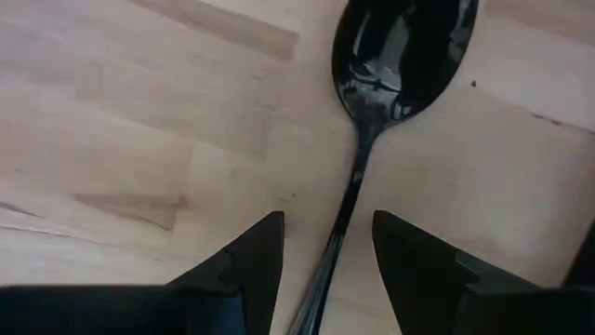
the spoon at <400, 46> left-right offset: Right by 2 centimetres.
